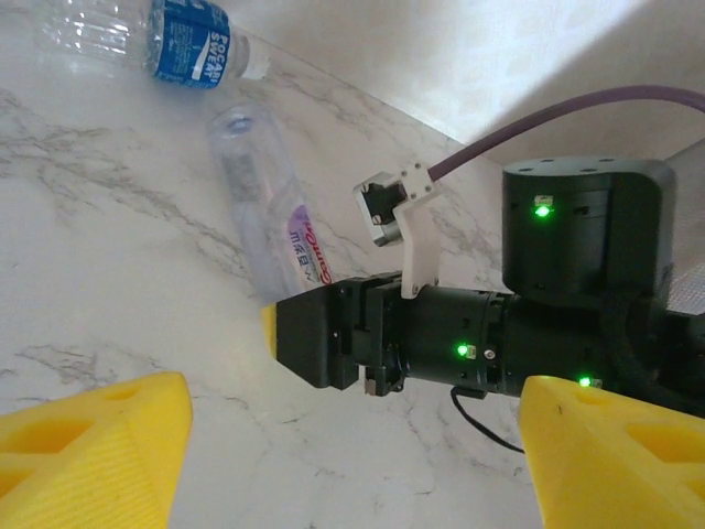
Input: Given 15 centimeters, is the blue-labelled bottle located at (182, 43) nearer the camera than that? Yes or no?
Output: no
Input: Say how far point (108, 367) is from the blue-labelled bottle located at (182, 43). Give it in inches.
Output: They're about 8.9 inches apart.
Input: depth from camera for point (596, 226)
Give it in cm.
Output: It's 17.7 centimeters away.
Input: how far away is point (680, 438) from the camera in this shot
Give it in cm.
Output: The depth is 7.0 centimeters.
